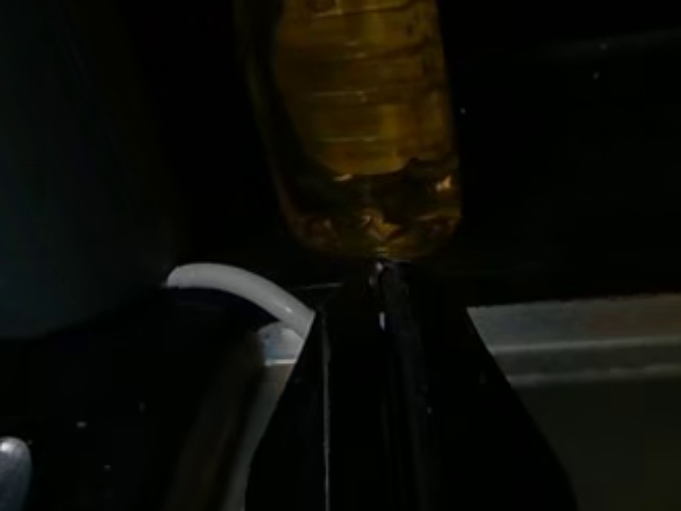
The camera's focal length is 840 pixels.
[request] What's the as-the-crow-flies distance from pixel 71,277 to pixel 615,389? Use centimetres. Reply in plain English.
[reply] That's roughly 21.0 cm.
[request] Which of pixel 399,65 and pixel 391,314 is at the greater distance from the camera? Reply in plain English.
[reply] Pixel 399,65, it's more distant.
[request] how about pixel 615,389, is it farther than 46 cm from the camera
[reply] nope
